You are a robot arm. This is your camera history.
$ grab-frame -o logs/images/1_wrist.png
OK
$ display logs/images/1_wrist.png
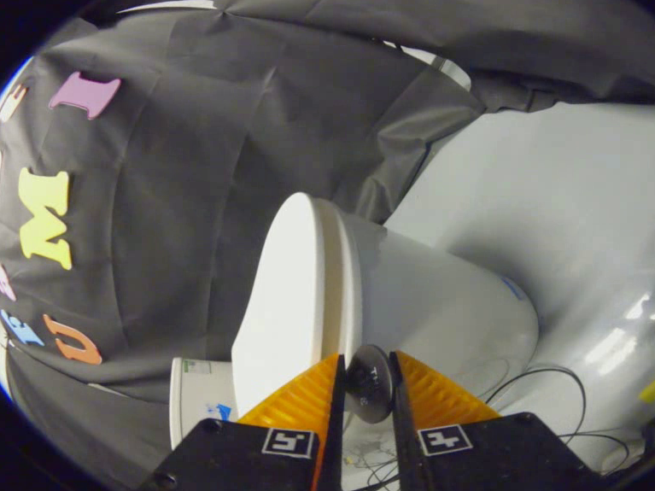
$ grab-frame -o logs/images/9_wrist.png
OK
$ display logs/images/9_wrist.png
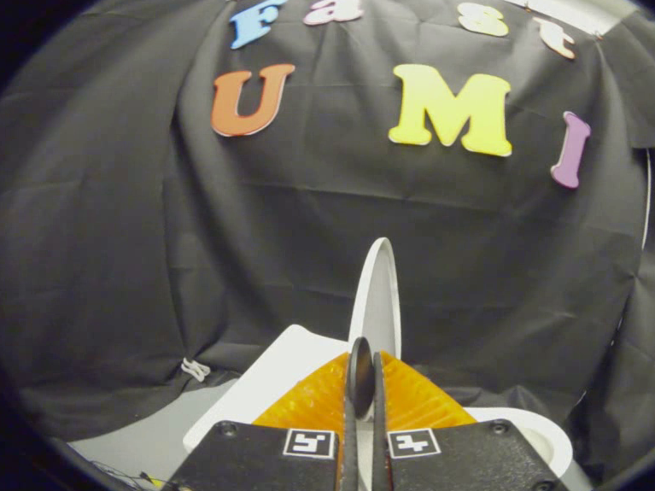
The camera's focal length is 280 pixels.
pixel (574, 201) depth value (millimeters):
651
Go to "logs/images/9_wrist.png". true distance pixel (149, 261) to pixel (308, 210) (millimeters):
657
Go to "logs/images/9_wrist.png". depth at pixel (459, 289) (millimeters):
874
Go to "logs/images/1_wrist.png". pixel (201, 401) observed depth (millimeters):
426
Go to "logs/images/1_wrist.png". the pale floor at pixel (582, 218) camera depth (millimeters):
329
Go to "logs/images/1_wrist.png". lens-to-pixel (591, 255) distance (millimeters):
299
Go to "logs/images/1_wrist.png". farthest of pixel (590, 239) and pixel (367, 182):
pixel (367, 182)
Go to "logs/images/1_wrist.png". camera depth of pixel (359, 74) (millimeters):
689
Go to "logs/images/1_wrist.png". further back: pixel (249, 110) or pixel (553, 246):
pixel (249, 110)
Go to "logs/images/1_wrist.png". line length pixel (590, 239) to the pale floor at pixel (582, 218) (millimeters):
52
